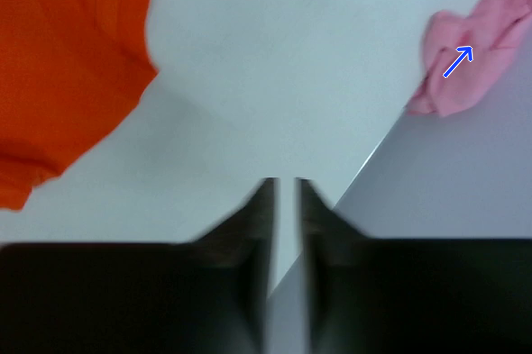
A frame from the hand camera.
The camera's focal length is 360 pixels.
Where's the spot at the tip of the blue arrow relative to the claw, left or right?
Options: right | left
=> right
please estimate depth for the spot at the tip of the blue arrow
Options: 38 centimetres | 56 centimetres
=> 38 centimetres
